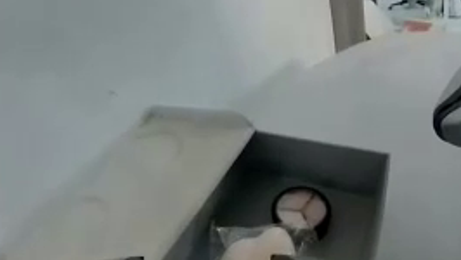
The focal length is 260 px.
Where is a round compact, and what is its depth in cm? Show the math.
Location: (300, 207)
Edge pixels: (274, 199), (330, 218)
Size in pixels = √((330 − 274)² + (218 − 199)²) = 59 px
True size ≈ 4.9 cm
Depth = focal length × true size ÷ size in pixels = 260 × 4.9 ÷ 59 = 21.6 cm
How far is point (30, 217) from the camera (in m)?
0.216
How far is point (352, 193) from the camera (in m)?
0.217
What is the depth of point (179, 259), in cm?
20.1
